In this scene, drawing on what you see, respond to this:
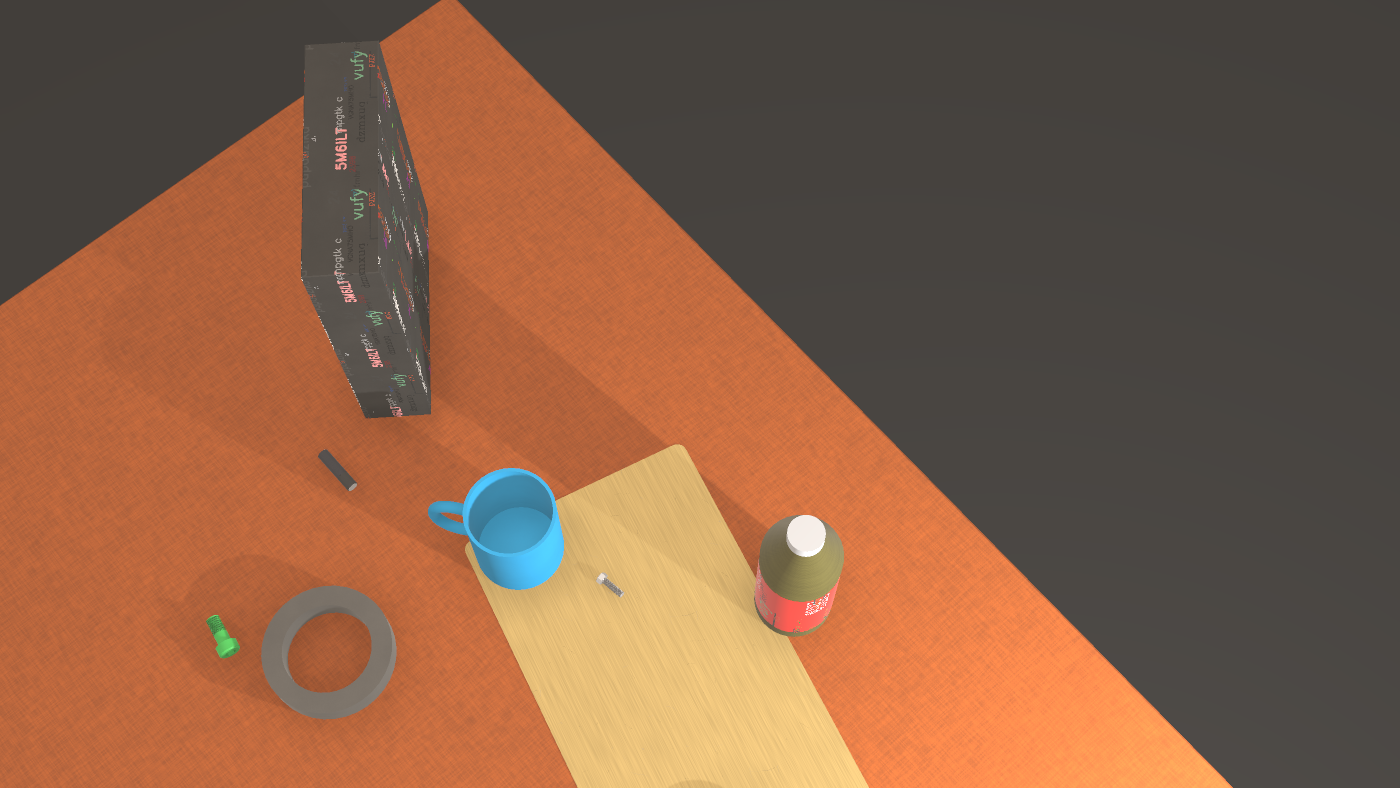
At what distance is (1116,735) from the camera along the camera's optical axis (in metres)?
1.460

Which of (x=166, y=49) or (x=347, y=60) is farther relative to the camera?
(x=166, y=49)

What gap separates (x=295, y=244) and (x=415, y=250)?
167 mm

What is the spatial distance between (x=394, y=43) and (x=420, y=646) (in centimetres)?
62.0

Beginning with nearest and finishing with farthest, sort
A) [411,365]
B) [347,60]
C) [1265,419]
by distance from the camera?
[347,60] < [411,365] < [1265,419]

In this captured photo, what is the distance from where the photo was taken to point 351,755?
57.05 inches

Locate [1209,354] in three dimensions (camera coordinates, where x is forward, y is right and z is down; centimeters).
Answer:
(252.6, 74.8, -5.8)

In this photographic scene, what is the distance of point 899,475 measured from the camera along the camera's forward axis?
1.549 meters

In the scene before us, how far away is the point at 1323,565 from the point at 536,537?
1.350 meters

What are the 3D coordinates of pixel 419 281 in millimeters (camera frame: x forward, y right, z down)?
(1547, -252, -101)

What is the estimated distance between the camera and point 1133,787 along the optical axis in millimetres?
1443

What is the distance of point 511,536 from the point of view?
1.520 metres

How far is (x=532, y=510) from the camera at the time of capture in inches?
60.20

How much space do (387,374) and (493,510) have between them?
0.152m

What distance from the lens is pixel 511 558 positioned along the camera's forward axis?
55.92 inches

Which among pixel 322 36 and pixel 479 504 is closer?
pixel 479 504

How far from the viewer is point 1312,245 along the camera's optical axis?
2597 millimetres
